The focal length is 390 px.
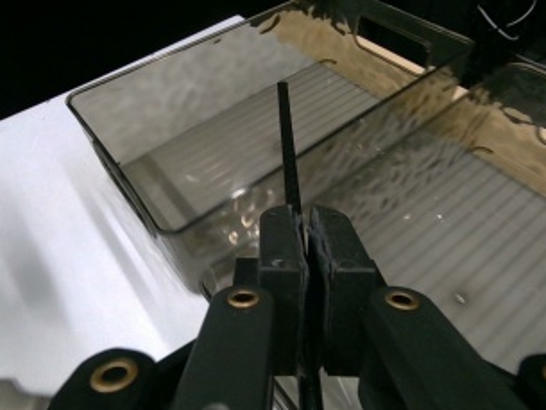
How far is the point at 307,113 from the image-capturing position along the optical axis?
0.361m

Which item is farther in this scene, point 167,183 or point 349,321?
point 167,183

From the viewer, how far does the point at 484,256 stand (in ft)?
0.857

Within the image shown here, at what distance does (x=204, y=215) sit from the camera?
0.658 feet

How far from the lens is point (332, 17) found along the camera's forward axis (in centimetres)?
37.8

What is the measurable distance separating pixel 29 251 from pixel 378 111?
0.271 m

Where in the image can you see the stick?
(287,145)

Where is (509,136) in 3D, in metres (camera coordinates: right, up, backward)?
(0.178, 0.051, -0.298)

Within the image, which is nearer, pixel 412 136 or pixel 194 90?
pixel 412 136

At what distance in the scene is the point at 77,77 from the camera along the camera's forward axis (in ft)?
1.494

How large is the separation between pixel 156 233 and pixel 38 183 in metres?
0.185

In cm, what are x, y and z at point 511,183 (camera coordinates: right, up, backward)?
(17.9, 1.6, -29.8)

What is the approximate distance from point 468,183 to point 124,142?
27.7 cm

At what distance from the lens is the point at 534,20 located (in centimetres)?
127.1

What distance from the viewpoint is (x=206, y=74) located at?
337mm

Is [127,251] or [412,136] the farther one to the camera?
[127,251]

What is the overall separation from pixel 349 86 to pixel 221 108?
0.417 feet

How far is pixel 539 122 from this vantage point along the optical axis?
0.913ft
